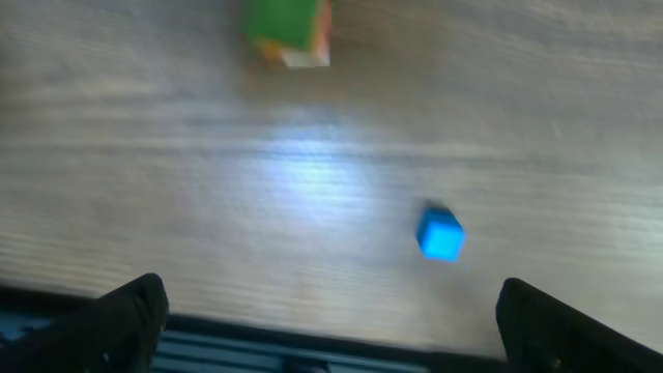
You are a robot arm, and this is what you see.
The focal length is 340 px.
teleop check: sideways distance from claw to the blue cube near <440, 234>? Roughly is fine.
Right 68 mm

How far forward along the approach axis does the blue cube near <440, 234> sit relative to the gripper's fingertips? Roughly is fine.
116 mm

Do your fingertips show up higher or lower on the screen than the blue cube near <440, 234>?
Lower

